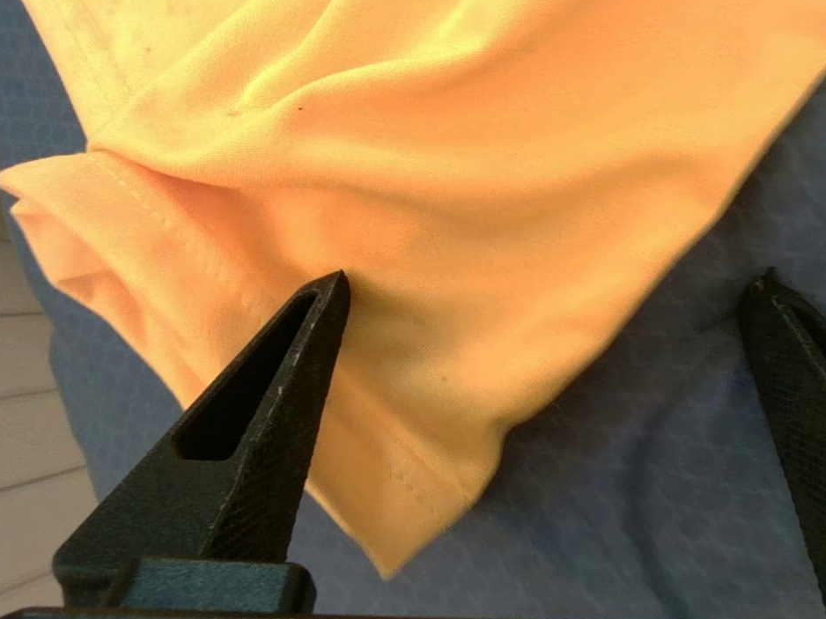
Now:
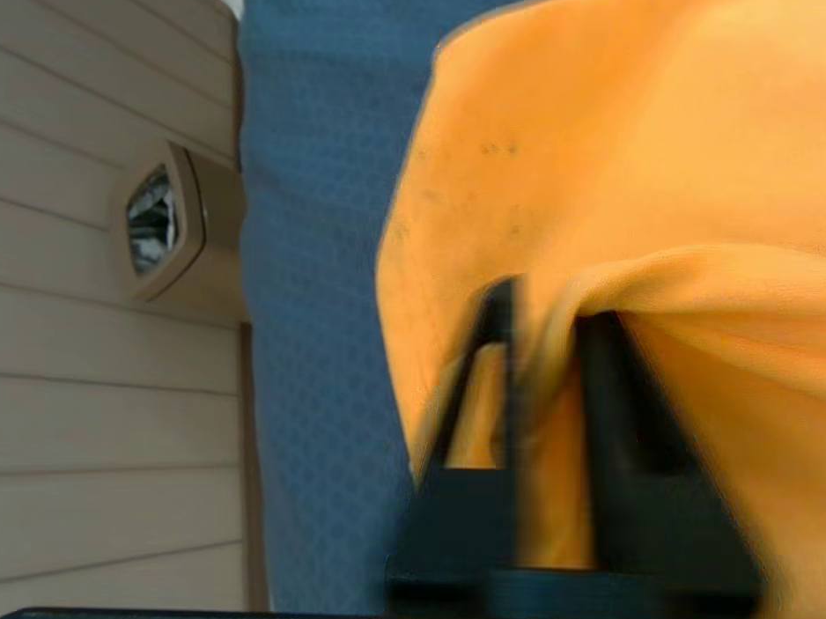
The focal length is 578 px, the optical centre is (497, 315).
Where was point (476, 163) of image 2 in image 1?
out of view
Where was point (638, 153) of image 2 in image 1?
out of view
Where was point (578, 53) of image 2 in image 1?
out of view
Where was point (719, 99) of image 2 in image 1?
out of view
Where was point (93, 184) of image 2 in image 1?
out of view
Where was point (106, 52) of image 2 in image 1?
out of view
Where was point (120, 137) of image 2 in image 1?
out of view
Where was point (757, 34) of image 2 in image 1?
out of view
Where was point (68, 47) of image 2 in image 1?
out of view
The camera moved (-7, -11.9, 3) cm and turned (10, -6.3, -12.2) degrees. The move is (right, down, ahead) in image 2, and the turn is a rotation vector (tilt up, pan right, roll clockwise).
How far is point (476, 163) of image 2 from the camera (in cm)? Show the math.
Same point in image 1: out of view, so can't triangulate
Estimated depth ≈ 14.9 cm
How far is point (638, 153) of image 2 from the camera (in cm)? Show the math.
Same point in image 1: out of view, so can't triangulate
Estimated depth ≈ 14.4 cm
